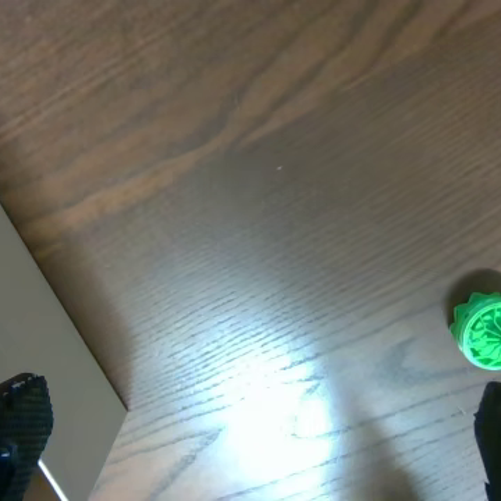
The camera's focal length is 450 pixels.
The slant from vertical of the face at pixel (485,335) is 83 degrees.
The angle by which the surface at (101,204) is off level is 0 degrees.
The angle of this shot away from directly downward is 14 degrees.
